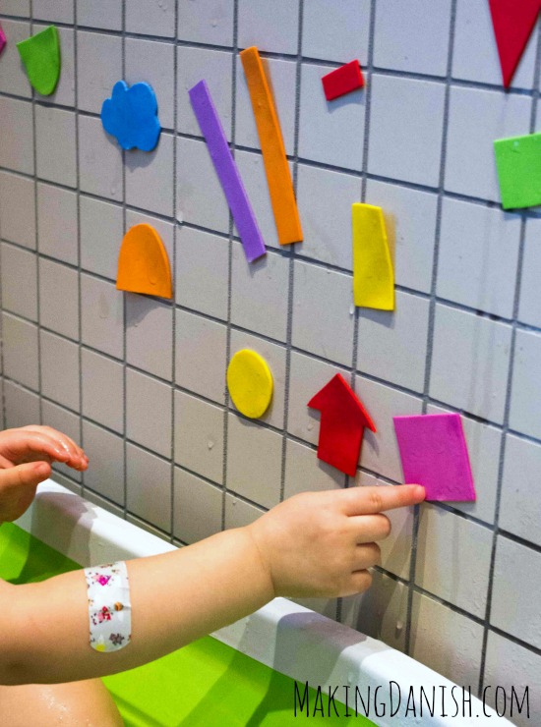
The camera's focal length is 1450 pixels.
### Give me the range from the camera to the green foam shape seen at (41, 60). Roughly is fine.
approximately 120cm

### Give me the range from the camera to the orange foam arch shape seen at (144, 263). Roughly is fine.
approximately 116cm

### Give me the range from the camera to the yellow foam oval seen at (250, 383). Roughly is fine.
approximately 110cm

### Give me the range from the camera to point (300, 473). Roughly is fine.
approximately 108cm

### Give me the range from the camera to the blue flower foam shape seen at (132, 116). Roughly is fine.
approximately 113cm

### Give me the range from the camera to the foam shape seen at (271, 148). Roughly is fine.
approximately 103cm

